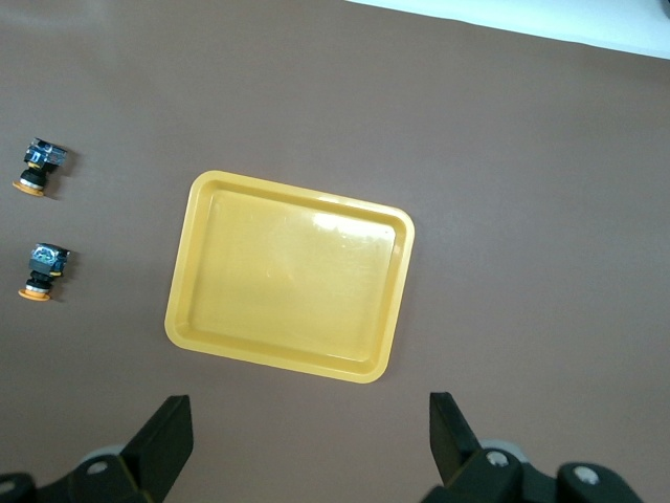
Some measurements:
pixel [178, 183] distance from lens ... 61 cm
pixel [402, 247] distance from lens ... 59 cm
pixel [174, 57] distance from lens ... 60 cm
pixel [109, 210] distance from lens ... 61 cm
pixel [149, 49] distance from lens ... 60 cm
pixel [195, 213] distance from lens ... 58 cm
